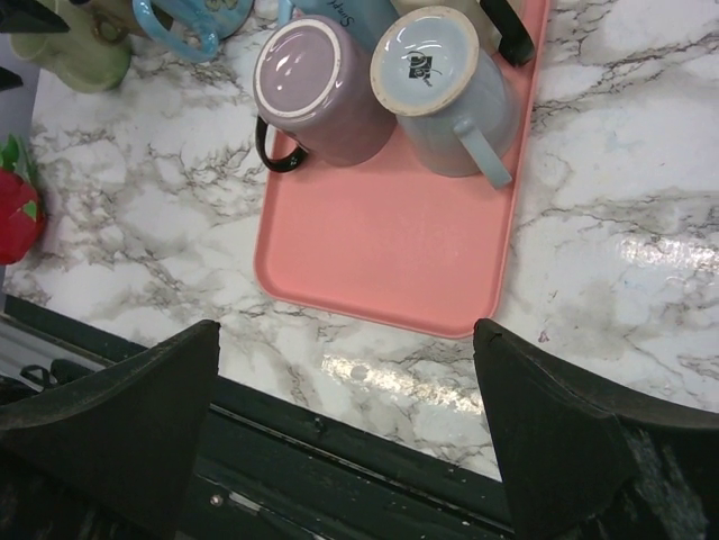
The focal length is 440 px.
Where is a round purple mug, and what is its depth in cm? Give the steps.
Location: (312, 89)
Endpoints: (265, 46), (389, 137)
Size in pixels = √((389 - 265)² + (137 - 46)²) = 154 px
Physical size ≈ 11.4 cm
Distance = focal length × physical size / size in pixels = 440 × 11.4 / 154 = 32.6 cm
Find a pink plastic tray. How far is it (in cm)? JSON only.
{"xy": [385, 241], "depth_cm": 36.2}
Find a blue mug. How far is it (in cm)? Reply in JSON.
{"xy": [214, 19], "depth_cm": 42.0}
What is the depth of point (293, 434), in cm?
39.5
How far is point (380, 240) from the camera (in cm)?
36.4
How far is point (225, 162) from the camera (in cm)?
44.5
